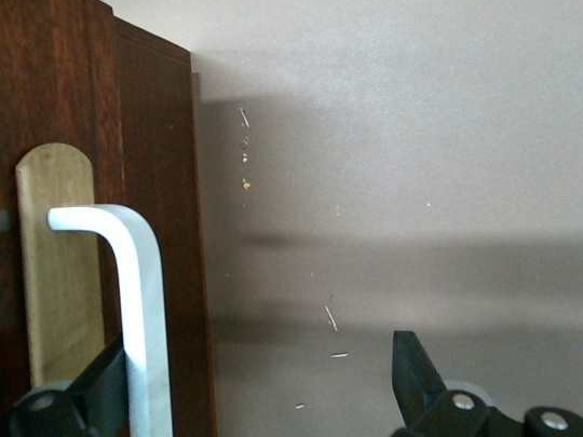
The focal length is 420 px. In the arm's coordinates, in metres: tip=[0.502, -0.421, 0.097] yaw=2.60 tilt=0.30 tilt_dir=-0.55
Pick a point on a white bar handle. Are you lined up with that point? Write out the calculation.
White bar handle: pixel (126, 231)
Where the gripper would land: (330, 266)
Offset right in the image ≈ -0.030 m
Offset up in the image ≈ 0.051 m
Image right, in the arm's axes = (cos(yaw), sin(yaw)) = (cos(2.60), sin(2.60)) = (-0.857, 0.516)
Image up, in the arm's axes = (-sin(yaw), cos(yaw)) = (-0.516, -0.857)
Move = offset right × image right + offset up × image up = -0.030 × (-0.857, 0.516) + 0.051 × (-0.516, -0.857) = (-0.001, -0.059) m
New position = tip + move = (0.502, -0.421) + (-0.001, -0.059) = (0.501, -0.480) m
Length of the move = √((-0.001)² + (-0.059)²) = 0.059 m
Lined up (within 0.02 m)? 0.059 ≥ 0.02, so no
